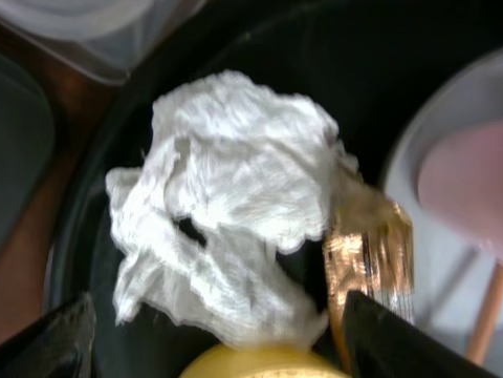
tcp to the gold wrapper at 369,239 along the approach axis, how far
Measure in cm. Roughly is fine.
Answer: 6 cm.
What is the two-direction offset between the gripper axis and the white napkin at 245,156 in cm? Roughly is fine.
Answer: 1 cm right / 2 cm up.
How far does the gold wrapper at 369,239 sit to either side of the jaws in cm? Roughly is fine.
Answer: 7 cm right.
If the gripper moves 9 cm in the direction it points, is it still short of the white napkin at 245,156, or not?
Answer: Nope.
